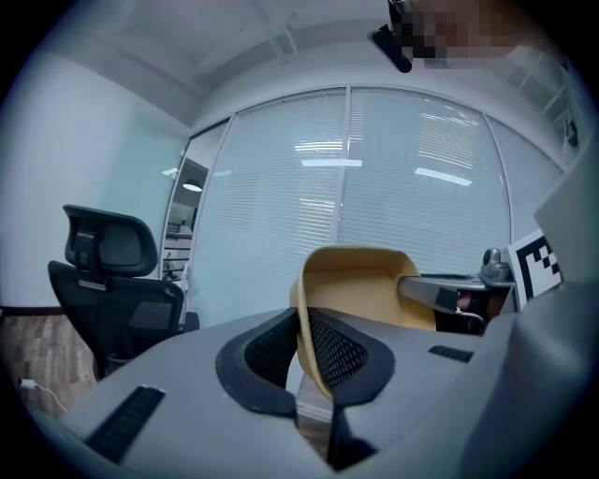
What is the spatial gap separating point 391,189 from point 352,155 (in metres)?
0.272

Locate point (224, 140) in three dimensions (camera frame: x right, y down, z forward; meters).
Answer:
(-0.701, -0.886, 1.044)

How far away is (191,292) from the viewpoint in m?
0.978

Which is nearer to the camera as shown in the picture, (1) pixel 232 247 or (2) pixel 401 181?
(2) pixel 401 181

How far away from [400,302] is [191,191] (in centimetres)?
210.4

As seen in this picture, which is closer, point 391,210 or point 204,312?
point 391,210

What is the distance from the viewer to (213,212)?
959mm

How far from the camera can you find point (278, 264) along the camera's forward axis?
74.7cm

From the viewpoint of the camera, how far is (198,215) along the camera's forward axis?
101.6 cm

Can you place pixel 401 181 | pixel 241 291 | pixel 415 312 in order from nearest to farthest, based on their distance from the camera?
pixel 415 312 → pixel 401 181 → pixel 241 291

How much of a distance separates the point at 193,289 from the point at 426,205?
5.462 ft

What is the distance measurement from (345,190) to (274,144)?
1.948 feet

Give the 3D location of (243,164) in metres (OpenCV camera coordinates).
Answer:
(-0.415, -0.535, 0.916)

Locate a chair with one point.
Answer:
(113, 270)

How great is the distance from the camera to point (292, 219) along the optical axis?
0.747 m

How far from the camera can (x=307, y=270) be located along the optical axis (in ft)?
0.453

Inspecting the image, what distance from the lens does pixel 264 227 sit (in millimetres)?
799

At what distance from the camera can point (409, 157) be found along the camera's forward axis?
567 mm
